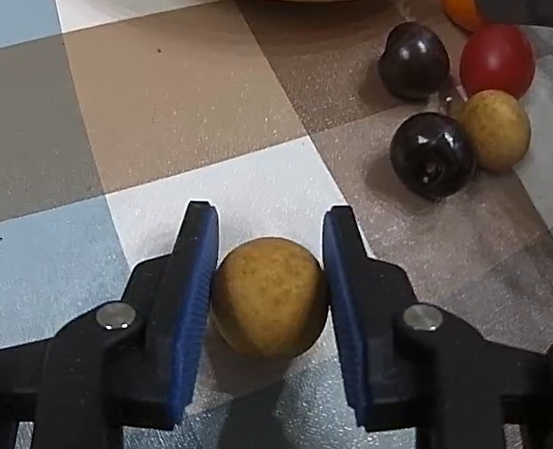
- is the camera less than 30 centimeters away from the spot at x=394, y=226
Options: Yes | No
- Yes
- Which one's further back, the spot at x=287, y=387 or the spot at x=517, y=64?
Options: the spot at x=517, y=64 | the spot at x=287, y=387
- the spot at x=517, y=64
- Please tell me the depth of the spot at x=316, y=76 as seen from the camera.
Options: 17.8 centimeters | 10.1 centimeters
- 17.8 centimeters
